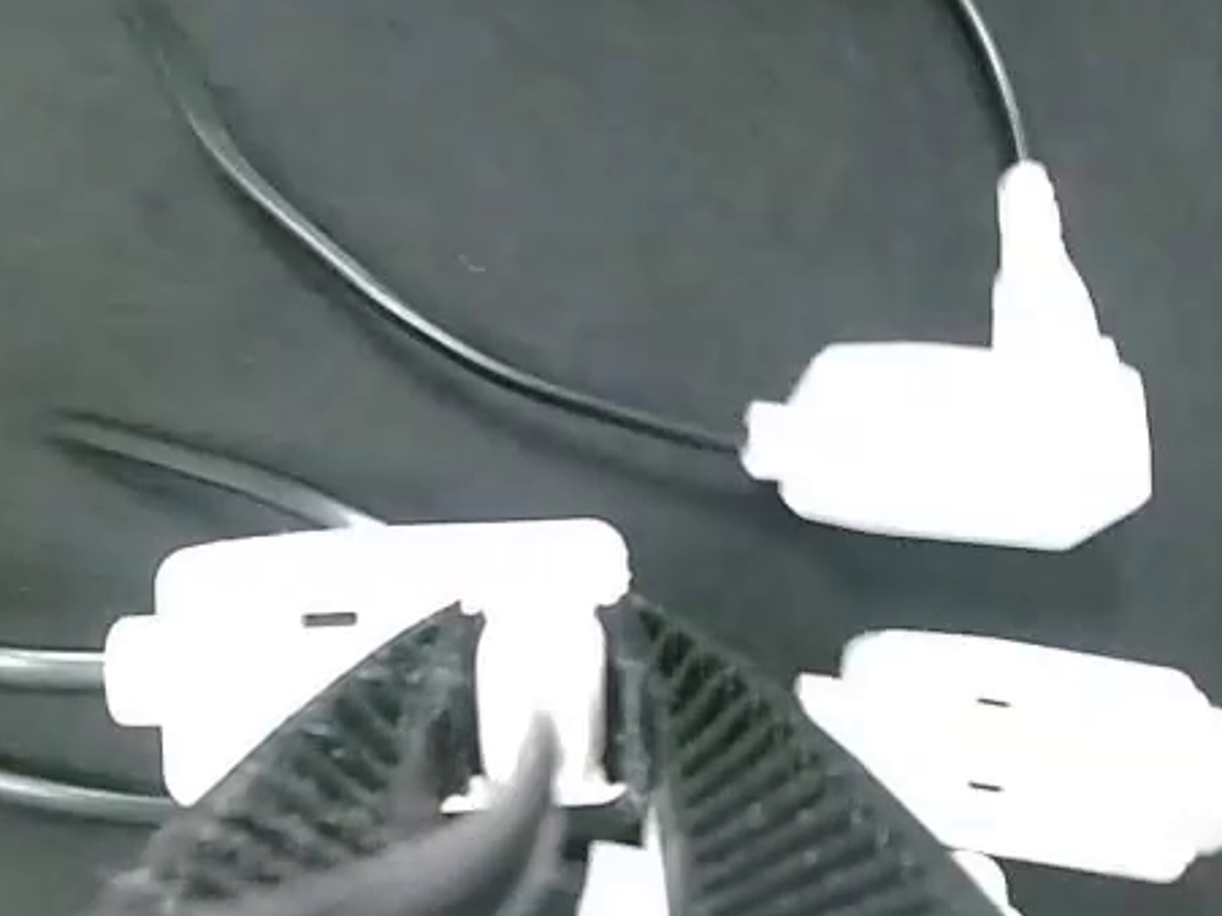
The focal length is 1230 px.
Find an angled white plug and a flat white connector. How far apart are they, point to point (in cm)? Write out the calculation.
Angled white plug: pixel (946, 443), depth ~ 17.0 cm
Flat white connector: pixel (1028, 752), depth ~ 16.5 cm
Difference across the image ~ 4.2 cm
Depth difference = 17.0 - 16.5 = 0.5 cm
Distance = sqrt(difference across the image**2 + depth difference**2) = sqrt(4.2**2 + 0.5**2) = 4.2 cm
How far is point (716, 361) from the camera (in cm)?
19.5
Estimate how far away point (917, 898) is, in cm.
8.8
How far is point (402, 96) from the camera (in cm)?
19.8
